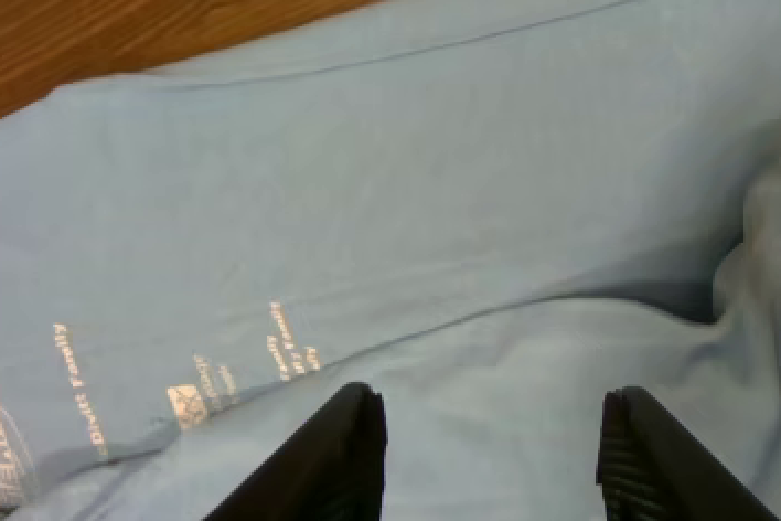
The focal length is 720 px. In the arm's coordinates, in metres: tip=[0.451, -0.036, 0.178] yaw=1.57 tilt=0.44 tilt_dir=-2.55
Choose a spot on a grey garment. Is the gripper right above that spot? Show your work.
Grey garment: pixel (557, 184)
Where the gripper would land: (616, 221)
Offset right in the picture ≈ -0.023 m
Offset up in the picture ≈ 0.013 m
Picture right, in the arm's axes = (cos(yaw), sin(yaw)) = (cos(1.57), sin(1.57)) = (0.001, 1.000)
Picture up, in the arm's axes = (-sin(yaw), cos(yaw)) = (-1.000, 0.001)
Move = offset right × picture right + offset up × picture up = -0.023 × (0.001, 1.000) + 0.013 × (-1.000, 0.001) = (-0.013, -0.023) m
Goal = tip + move = (0.451, -0.036) + (-0.013, -0.023) = (0.438, -0.059) m
Distance to move = √((-0.013)² + (-0.023)²) = 0.026 m
Lined up (within 0.02 m)? 0.026 ≥ 0.02, so no
